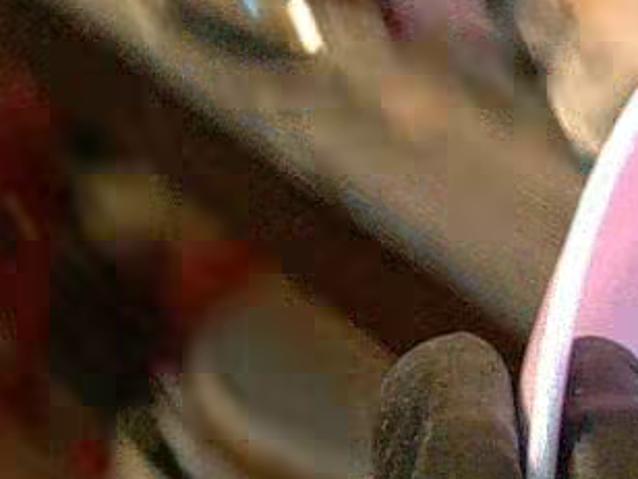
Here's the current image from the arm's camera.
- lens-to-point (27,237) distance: 98.0 cm
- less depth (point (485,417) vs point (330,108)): Point (485,417)
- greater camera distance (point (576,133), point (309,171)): Point (576,133)
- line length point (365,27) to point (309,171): 47.5 cm
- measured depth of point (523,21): 97.3 cm
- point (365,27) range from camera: 93.8 cm
